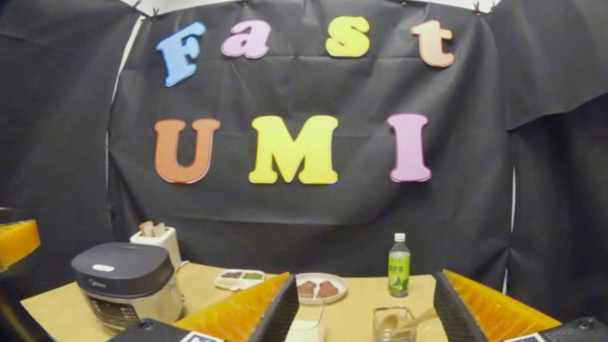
When the chopstick holder seen at (395,337) and the spot at (246,8) are compared by camera distance, the farther is the spot at (246,8).
When the spot at (340,136) and the spot at (400,275) are compared by distance to the camera, the closer is the spot at (400,275).
Given the spot at (167,237) and the spot at (338,35), the farther one from the lens is the spot at (338,35).
From the chopstick holder seen at (395,337) to the spot at (465,132) it is 92 cm.
In camera coordinates, the spot at (497,217) has a depth of 90 cm.
The spot at (465,132) sits 97 cm from the camera.
